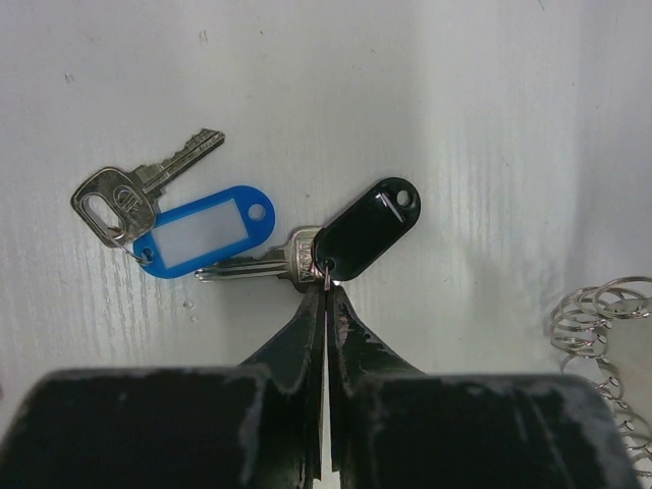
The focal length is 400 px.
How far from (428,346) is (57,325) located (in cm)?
13.7

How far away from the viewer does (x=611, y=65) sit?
0.561 feet

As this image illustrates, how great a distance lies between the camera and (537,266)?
6.88 inches

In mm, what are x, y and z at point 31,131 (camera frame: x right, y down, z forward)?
(-92, -34, 120)

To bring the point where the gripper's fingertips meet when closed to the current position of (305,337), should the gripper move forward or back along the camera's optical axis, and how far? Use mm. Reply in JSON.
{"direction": "back", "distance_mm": 53}

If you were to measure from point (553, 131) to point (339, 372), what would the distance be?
5.87 inches

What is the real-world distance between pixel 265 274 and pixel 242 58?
7.4 cm

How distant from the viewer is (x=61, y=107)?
0.122 m

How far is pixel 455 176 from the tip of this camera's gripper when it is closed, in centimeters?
7.0

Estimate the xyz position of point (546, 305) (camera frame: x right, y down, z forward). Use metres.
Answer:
(0.097, 0.028, 0.179)

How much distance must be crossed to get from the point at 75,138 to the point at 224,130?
4.6cm

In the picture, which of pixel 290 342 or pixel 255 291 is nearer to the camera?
pixel 290 342

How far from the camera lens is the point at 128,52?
12.4 centimetres

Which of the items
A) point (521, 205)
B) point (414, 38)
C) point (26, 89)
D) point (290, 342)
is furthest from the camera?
point (521, 205)

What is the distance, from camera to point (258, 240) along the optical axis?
141 mm

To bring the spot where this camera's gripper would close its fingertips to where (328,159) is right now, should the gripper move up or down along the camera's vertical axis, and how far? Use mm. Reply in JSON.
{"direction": "up", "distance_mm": 50}

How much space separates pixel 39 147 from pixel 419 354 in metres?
0.154

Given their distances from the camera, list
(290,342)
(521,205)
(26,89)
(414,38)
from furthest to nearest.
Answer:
(521,205), (414,38), (26,89), (290,342)

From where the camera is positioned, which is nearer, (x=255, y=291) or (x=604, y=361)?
(x=255, y=291)

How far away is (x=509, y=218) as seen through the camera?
0.551 ft

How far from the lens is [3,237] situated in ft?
0.400

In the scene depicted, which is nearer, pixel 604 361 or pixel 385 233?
pixel 385 233

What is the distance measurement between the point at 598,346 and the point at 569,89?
0.394 feet

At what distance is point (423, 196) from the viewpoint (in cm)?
15.6

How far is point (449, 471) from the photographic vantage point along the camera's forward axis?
0.029 meters

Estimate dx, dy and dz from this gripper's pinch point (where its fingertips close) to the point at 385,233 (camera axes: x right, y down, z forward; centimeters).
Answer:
(2.3, -2.3, 0.2)

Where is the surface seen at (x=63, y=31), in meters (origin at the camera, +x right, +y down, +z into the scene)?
(-0.081, -0.064, 0.119)
